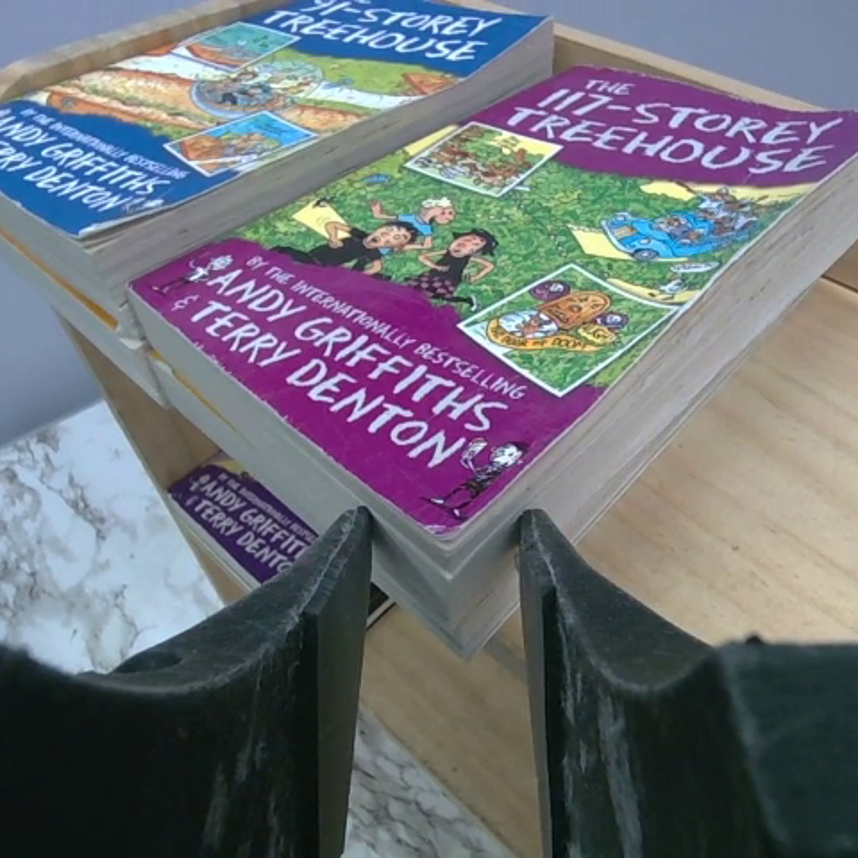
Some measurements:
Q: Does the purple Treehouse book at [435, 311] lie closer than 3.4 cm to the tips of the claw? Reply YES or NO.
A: NO
